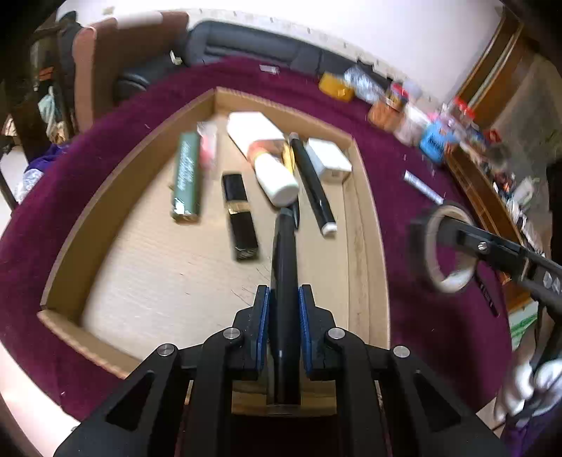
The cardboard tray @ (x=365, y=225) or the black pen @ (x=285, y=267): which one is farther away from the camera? the cardboard tray
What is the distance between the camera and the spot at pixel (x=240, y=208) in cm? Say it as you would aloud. fifteen centimetres
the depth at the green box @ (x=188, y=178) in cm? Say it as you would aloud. fourteen centimetres
